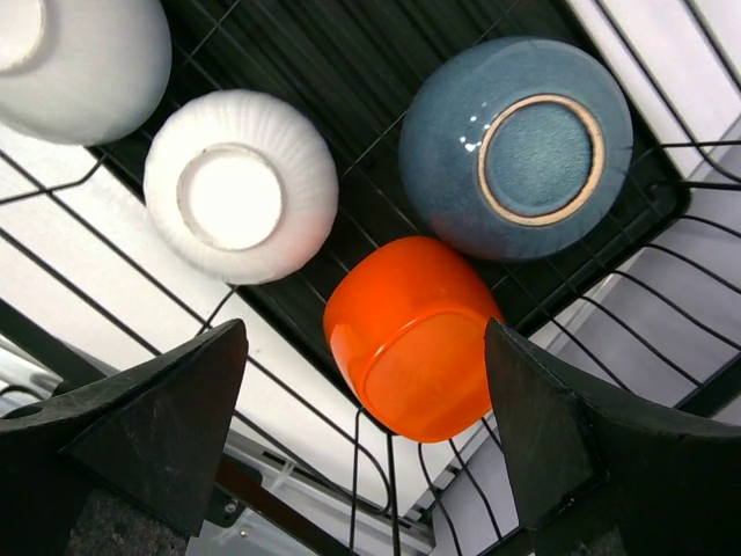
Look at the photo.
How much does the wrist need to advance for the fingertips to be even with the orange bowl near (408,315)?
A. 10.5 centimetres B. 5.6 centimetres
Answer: B
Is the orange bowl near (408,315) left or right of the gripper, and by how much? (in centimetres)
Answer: 2.0 centimetres right
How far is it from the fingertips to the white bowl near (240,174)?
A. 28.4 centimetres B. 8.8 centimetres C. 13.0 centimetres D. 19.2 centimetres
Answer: C
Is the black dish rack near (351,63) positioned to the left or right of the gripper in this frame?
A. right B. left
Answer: B
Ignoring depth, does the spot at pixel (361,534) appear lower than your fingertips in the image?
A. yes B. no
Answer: A
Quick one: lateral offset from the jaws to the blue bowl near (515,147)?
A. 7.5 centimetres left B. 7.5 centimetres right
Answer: B
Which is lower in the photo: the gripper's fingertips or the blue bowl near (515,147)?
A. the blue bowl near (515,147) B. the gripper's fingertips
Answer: B
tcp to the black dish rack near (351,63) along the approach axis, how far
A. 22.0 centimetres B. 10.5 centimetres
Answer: A
